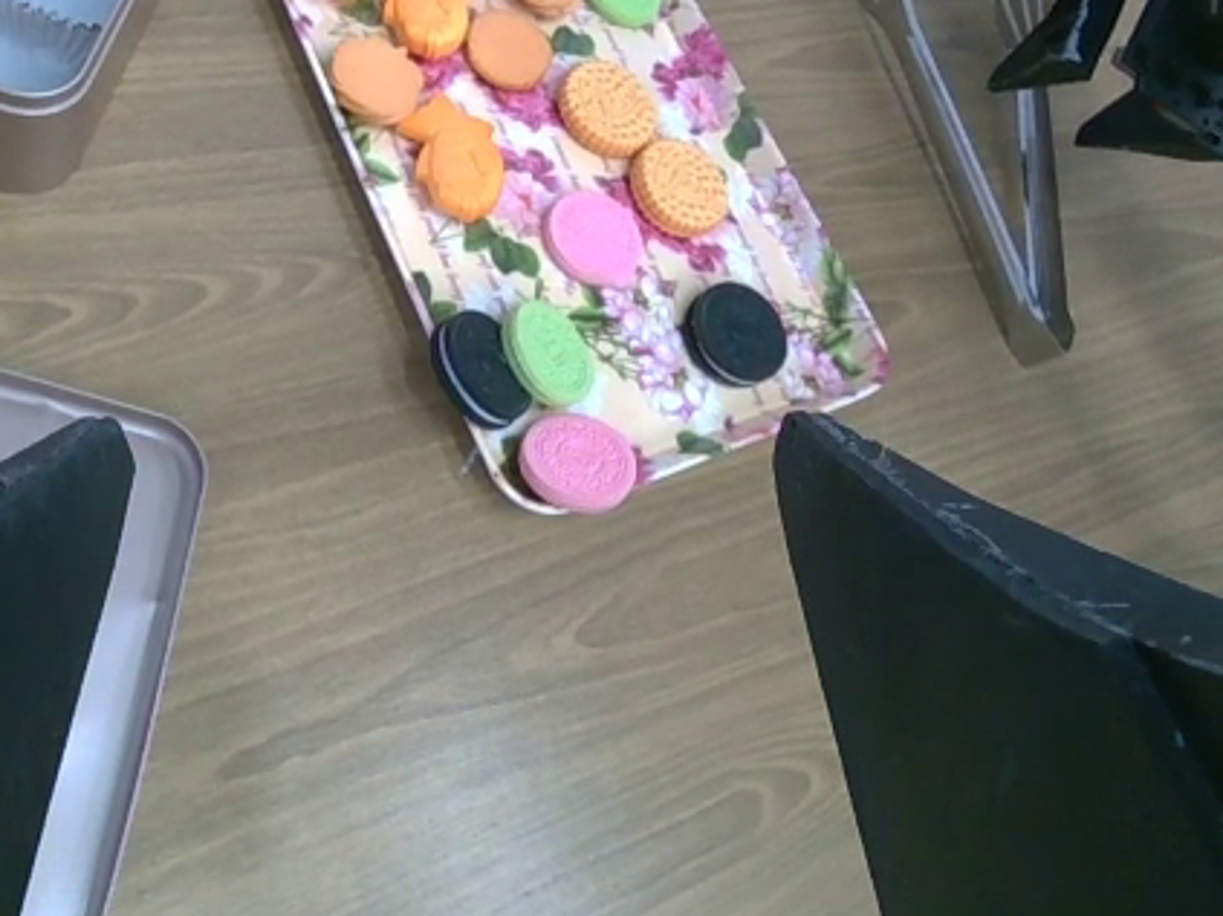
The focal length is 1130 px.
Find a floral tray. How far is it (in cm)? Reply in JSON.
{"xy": [654, 394], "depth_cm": 47.3}
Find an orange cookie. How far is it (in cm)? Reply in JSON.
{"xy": [608, 111], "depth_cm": 51.6}
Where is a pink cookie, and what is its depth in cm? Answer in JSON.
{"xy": [576, 460], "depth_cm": 42.6}
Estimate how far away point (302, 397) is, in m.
0.418
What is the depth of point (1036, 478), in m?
0.542
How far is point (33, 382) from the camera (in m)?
0.377
